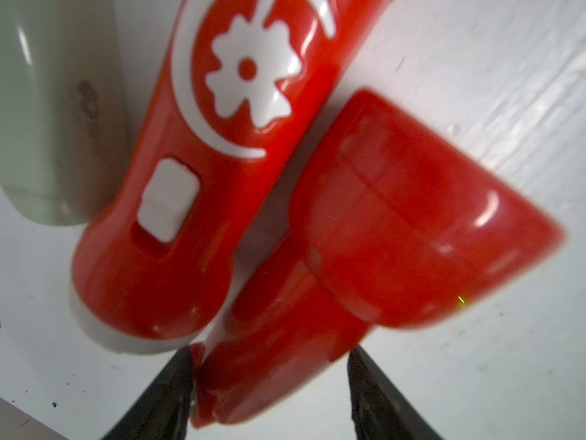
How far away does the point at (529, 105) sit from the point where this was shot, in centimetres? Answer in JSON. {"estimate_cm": 6.8}
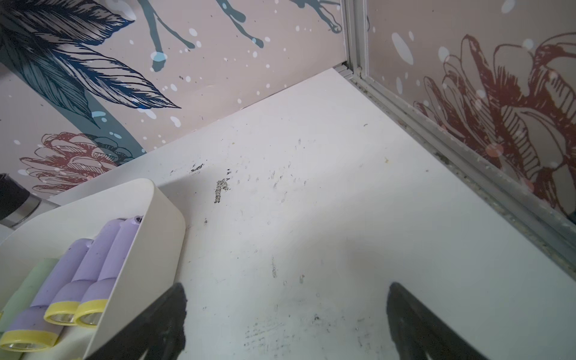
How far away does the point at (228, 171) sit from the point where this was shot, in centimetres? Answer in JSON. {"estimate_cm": 34.9}
